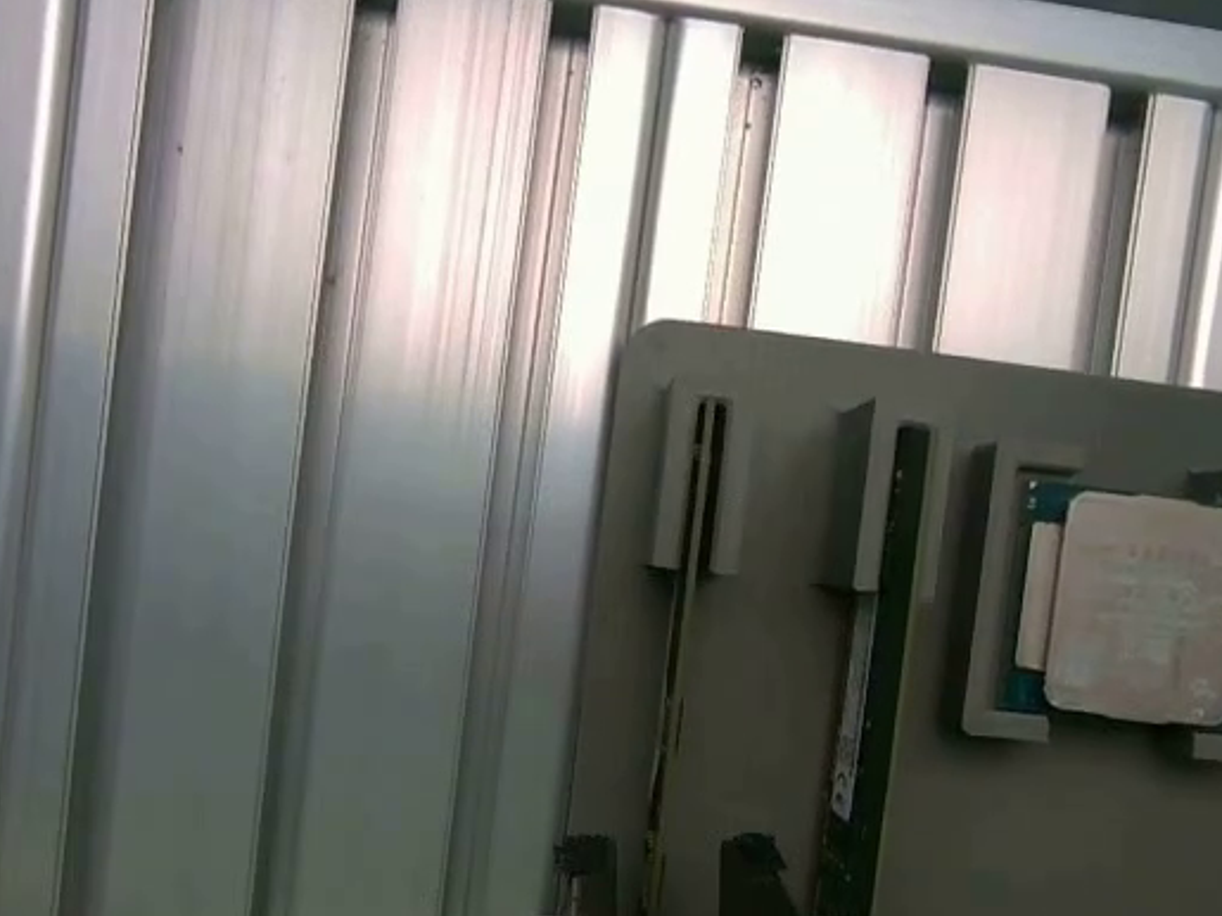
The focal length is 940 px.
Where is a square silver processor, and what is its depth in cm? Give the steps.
Pixel: (1154, 630)
Opposite edges: (1141, 719), (1172, 498)
Size in the image = √((1172 − 1141)² + (719 − 498)²) = 223 px
Real size ≈ 4.3 cm
Depth = focal length × real size ÷ size in the image = 940 × 4.3 ÷ 223 = 18.1 cm
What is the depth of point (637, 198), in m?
0.193
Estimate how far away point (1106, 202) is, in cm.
19.9
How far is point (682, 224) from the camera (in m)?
0.193
